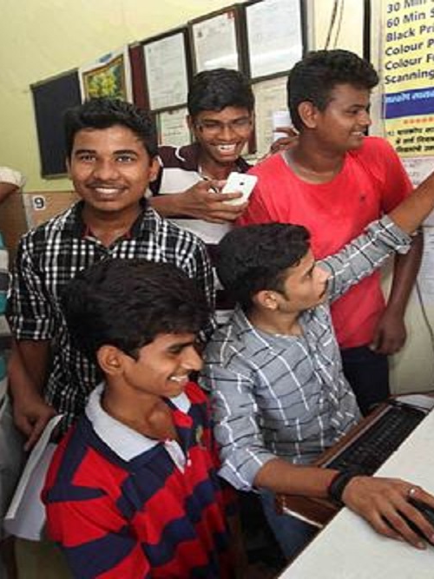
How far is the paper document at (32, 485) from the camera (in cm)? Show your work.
Edge pixels: (52, 417), (32, 541)
True span ≈ 29.8 cm
Span in the image = sqrt((52 - 32)^2 + (541 - 417)^2) = 126 px
Focal length ≈ 470 px
Depth = focal length * true span / span in the image = 470 * 29.8 / 126 = 111.2 cm
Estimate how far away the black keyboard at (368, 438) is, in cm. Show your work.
Edge pixels: (323, 464), (426, 412)
True span ≈ 28.1 cm
Span in the image = sqrt((426 - 323)^2 + (464 - 412)^2) = 115 px
Depth = focal length * true span / span in the image = 470 * 28.1 / 115 = 114.8 cm
